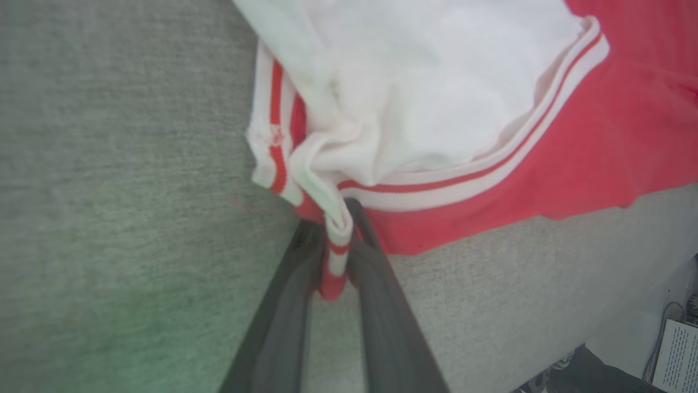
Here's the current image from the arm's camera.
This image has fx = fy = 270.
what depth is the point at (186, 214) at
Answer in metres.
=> around 0.076 metres
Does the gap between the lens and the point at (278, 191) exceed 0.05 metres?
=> yes
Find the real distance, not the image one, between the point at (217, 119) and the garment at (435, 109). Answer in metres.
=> around 0.068 metres
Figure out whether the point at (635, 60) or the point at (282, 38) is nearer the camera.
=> the point at (282, 38)
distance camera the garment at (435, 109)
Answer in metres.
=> around 0.088 metres
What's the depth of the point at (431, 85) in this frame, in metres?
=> around 0.087 metres
